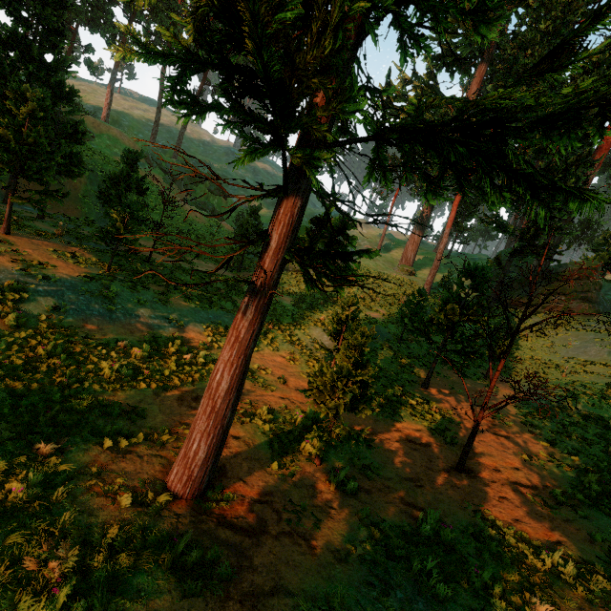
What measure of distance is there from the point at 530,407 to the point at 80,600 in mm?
17933

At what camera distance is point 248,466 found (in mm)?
6820

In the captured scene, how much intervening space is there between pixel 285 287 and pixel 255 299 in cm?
2035

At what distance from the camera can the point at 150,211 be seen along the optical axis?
29.3 meters

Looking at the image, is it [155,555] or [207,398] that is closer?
[155,555]

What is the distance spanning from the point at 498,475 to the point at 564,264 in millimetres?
30945

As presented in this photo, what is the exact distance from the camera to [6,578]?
320cm

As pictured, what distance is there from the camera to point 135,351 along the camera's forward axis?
1020 cm

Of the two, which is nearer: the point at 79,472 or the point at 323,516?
the point at 79,472

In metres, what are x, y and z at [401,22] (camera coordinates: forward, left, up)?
(4.39, -1.38, 4.07)

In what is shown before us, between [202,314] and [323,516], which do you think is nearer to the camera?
[323,516]

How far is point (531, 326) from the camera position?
26.8ft

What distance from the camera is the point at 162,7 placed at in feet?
133

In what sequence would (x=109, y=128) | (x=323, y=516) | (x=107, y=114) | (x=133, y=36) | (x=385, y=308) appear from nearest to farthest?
(x=133, y=36)
(x=323, y=516)
(x=385, y=308)
(x=109, y=128)
(x=107, y=114)

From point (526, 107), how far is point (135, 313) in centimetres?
1342

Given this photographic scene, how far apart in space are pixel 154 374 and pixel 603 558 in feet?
39.3

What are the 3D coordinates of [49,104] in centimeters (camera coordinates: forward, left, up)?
(1265, 1061, 832)

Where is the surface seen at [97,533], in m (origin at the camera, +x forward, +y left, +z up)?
(3.95, 2.69, -2.95)

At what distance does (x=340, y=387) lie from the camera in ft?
22.1

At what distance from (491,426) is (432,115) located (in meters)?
44.7

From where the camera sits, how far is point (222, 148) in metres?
74.7

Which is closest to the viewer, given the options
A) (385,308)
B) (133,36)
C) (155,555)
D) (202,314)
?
(133,36)

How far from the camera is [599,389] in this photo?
16.2m
